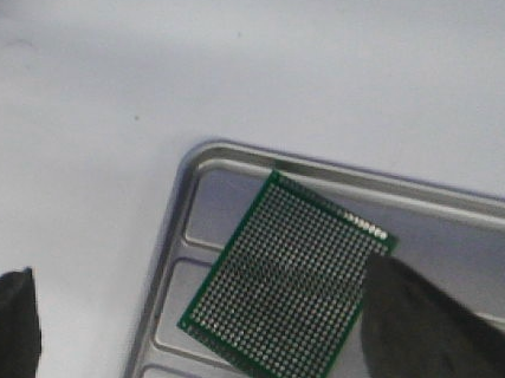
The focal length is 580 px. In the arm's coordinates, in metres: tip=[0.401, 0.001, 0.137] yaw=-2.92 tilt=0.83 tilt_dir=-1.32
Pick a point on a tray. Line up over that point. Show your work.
Tray: pixel (498, 255)
Going straight down, the gripper lands at: (216, 376)
Error right in the picture ≈ 0.118 m
Error up in the picture ≈ 0.044 m
Picture right, in the arm's axes = (cos(yaw), sin(yaw)) = (cos(-2.92), sin(-2.92)) = (-0.976, -0.220)
Picture up, in the arm's axes = (-sin(yaw), cos(yaw)) = (0.220, -0.976)
Move = error right · picture right + error up · picture up = 0.118 · (-0.976, -0.220) + 0.044 · (0.220, -0.976) = (-0.105, -0.069) m
New position = tip + move = (0.401, 0.001) + (-0.105, -0.069) = (0.296, -0.068) m
Length of the move = √((-0.105)² + (-0.069)²) = 0.126 m
Lined up to begin with (within 0.02 m)? 0.126 ≥ 0.02, so no
